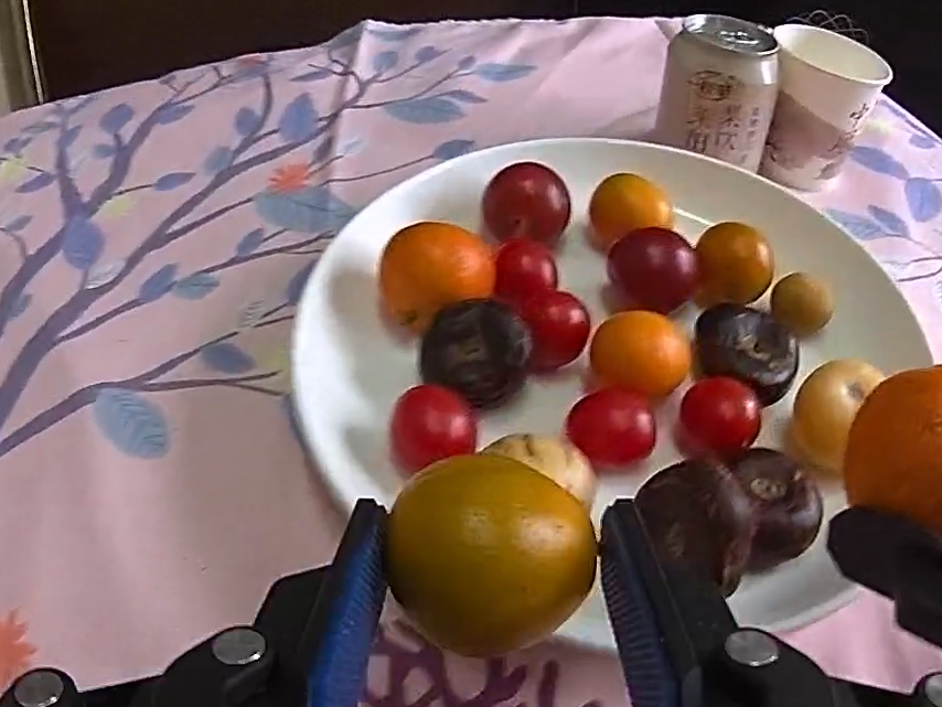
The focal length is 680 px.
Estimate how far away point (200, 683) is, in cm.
6.7
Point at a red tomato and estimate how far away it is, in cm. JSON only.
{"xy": [431, 419], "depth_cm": 21.7}
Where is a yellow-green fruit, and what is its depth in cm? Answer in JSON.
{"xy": [492, 554], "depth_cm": 10.5}
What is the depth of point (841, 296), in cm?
28.0
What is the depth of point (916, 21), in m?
1.005
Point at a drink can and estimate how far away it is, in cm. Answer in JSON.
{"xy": [719, 86], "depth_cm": 31.2}
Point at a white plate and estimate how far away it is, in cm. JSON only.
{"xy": [351, 360], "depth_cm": 25.2}
